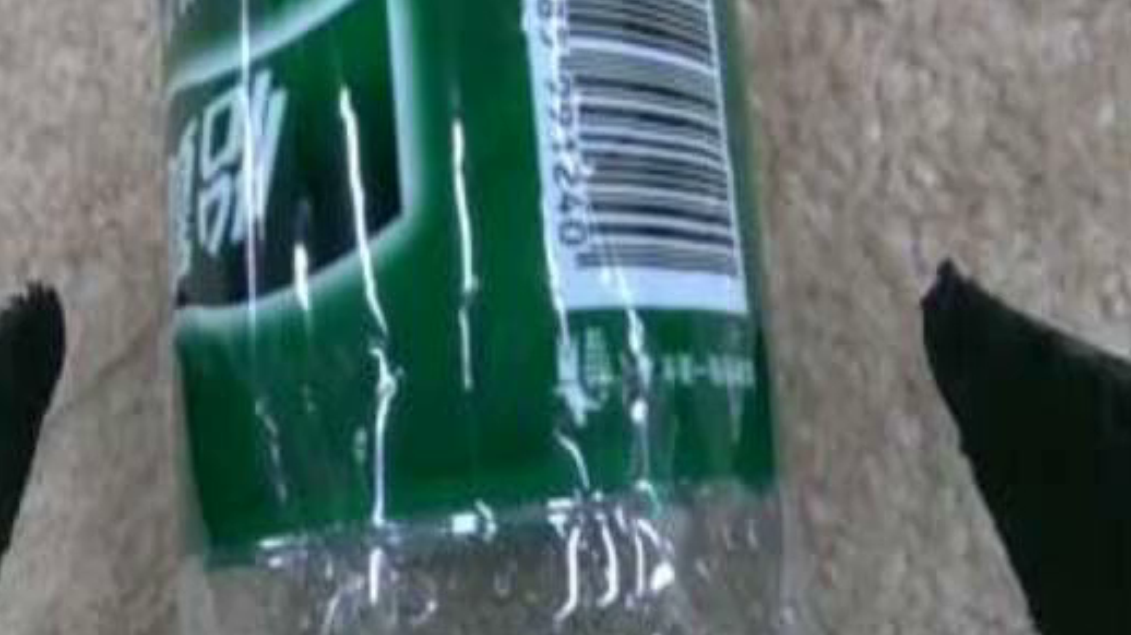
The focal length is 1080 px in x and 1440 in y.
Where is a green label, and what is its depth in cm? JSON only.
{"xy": [466, 254], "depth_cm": 8.2}
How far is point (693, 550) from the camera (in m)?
0.086
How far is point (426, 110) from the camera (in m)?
0.083
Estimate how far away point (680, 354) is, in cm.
8.6
